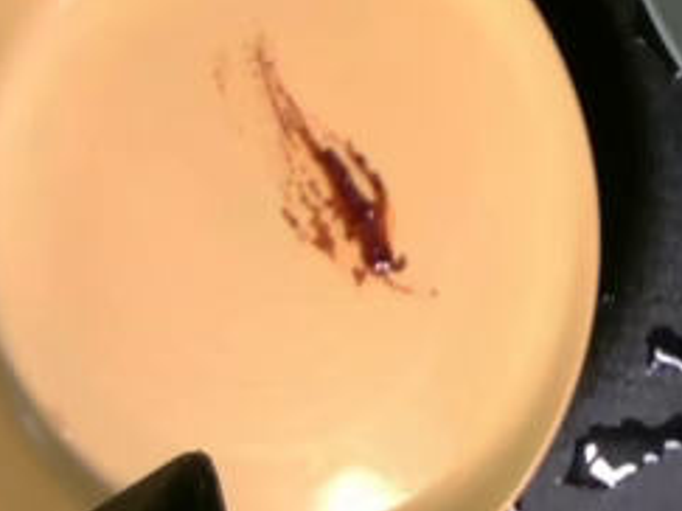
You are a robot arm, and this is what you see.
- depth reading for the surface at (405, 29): 21 cm.
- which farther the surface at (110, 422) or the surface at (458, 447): The surface at (110, 422).
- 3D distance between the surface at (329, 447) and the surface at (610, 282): 8 cm.
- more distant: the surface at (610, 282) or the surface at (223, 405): The surface at (223, 405).
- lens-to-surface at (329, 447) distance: 23 cm.
